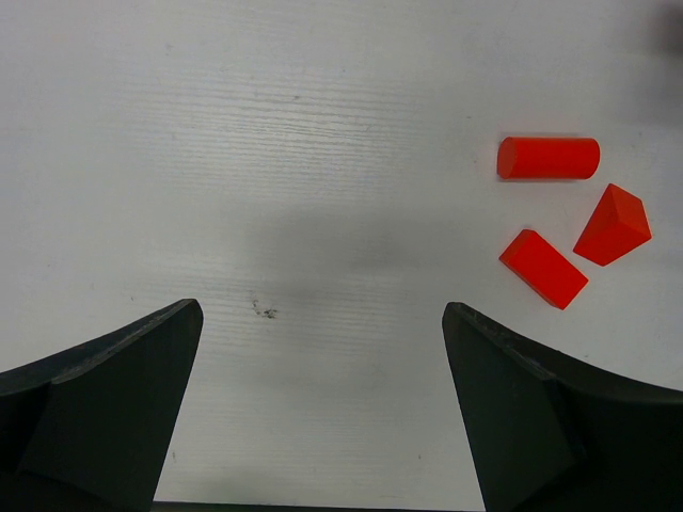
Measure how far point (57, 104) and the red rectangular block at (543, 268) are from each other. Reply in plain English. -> About 30.1 centimetres apart.
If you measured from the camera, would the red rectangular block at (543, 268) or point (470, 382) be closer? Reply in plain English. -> point (470, 382)
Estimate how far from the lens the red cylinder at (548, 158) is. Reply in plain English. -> Maybe 23.1 centimetres.
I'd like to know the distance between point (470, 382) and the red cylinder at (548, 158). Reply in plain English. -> Close to 16.3 centimetres.
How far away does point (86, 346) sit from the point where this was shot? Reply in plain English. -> Somewhere near 9.9 centimetres.
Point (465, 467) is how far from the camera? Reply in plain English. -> Maybe 28.7 centimetres.
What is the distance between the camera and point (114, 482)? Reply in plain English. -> Approximately 9.3 centimetres.
